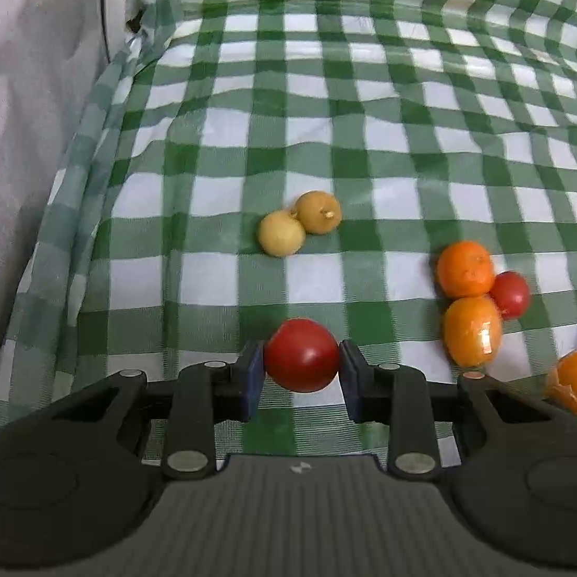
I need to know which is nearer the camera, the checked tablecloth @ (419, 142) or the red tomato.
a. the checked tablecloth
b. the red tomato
b. the red tomato
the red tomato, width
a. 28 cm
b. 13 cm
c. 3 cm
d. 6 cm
c. 3 cm
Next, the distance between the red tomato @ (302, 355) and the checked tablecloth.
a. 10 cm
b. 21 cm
b. 21 cm
